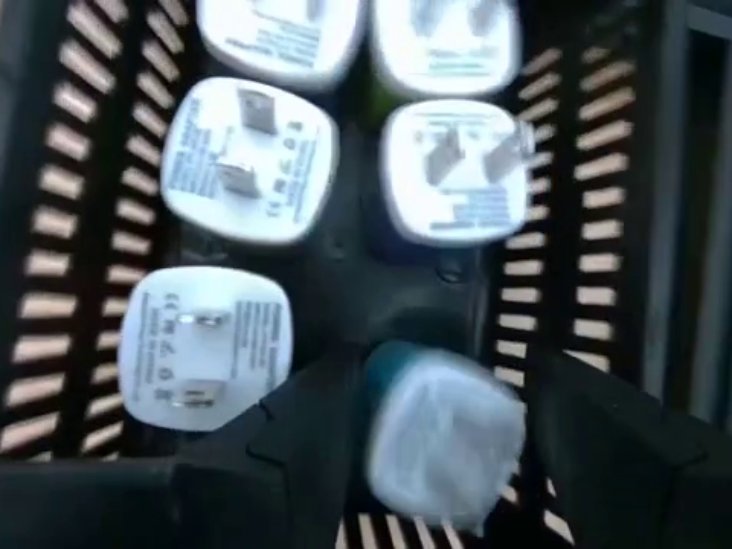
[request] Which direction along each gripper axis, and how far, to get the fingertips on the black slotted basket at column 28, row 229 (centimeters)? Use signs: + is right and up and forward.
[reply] [-6.8, 3.6, -2.1]
